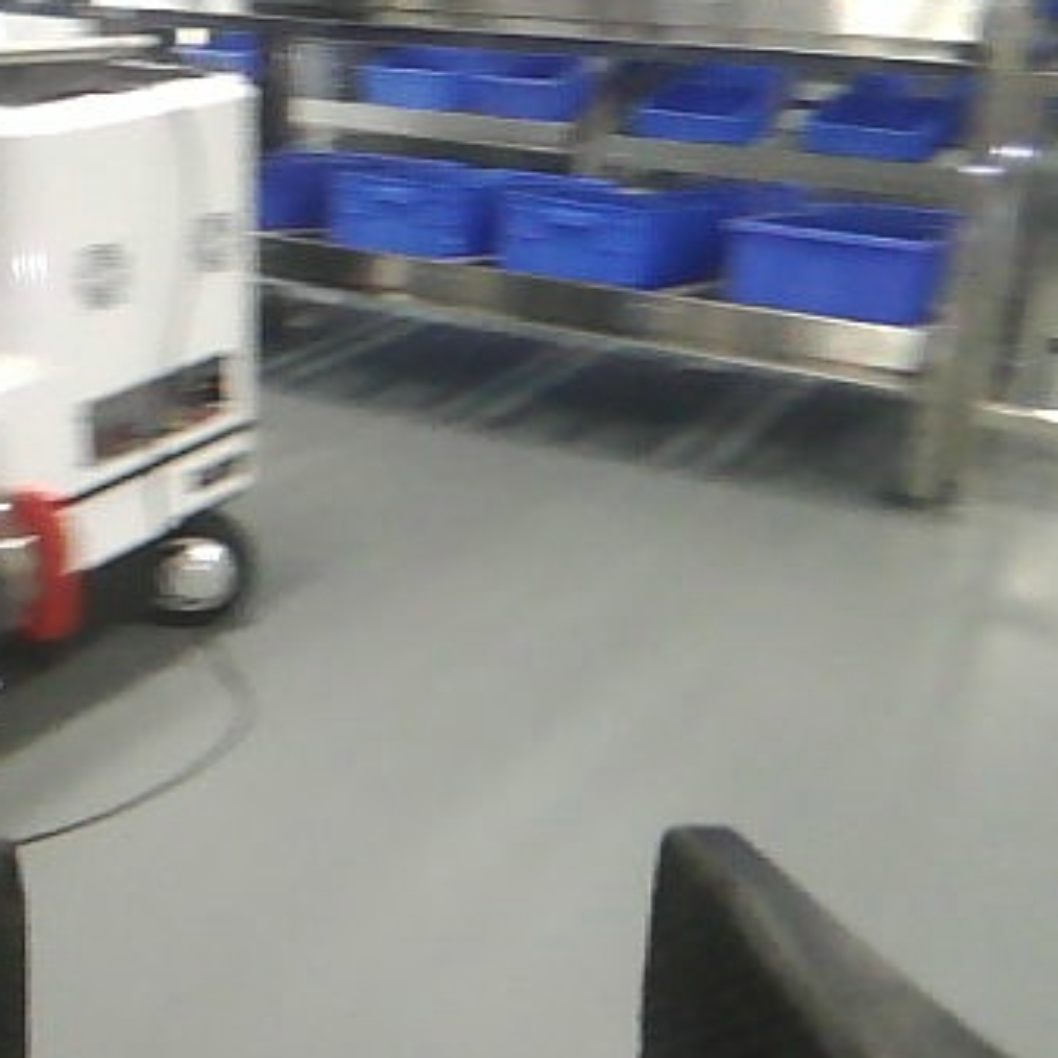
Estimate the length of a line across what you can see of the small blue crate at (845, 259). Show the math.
Actual size ≈ 35.7 cm
Endpoints: (734, 247), (942, 271)
Apparent size = √((942 - 734)² + (271 - 247)²) = 209 px
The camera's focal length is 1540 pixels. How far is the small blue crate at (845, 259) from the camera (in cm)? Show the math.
Depth = focal length · actual size / apparent size = 1540 · 35.7 / 209 = 263.1 cm
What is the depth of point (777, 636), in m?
2.385
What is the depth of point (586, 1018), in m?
1.589
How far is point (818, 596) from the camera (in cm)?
251.9
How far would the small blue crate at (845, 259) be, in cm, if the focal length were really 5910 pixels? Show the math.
Depth = focal length · actual size / apparent size = 5910 · 35.7 / 209 = 1009.5 cm
